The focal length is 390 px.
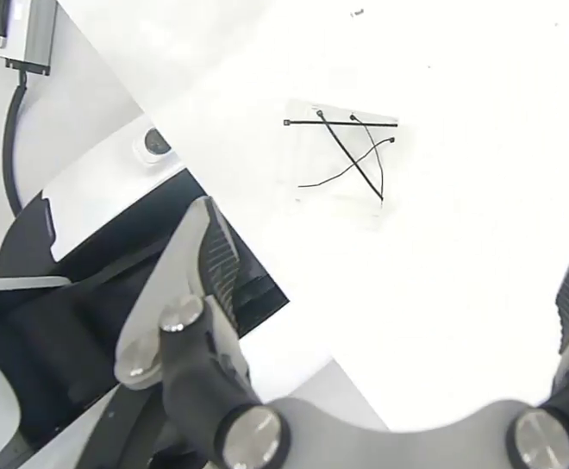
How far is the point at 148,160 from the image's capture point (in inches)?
30.52

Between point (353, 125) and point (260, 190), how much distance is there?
105 mm

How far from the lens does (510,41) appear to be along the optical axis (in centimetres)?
25.9

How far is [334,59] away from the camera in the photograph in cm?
32.0

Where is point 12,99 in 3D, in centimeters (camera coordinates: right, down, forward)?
(-71.5, -39.6, 129.8)

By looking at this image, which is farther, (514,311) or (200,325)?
(514,311)

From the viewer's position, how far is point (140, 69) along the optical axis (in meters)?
0.389

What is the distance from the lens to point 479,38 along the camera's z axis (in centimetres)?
26.8

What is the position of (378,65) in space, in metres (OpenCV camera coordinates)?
(0.078, -0.146, 0.307)

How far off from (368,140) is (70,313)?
1.991 feet

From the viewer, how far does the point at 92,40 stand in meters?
0.398

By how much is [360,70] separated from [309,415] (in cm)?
30.4

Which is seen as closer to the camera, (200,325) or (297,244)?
(200,325)

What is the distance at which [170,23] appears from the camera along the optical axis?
36.8 cm

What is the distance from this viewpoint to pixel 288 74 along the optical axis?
33.9 cm

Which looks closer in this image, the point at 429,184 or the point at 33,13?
the point at 429,184

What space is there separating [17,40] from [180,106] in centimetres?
105.5

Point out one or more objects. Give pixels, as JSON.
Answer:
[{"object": "zip ties", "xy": [353, 153]}, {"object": "black cable", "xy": [11, 137]}]
